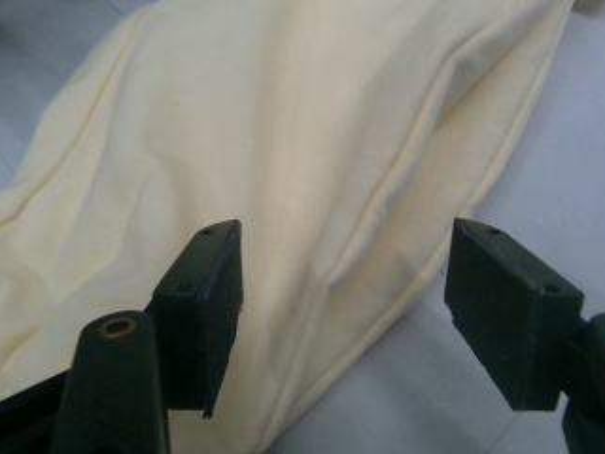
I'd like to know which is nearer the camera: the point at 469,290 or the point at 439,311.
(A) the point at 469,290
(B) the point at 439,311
(A)
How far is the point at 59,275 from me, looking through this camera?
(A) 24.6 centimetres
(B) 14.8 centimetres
(B)
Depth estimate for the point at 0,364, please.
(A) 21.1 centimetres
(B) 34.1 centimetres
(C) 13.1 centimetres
(C)
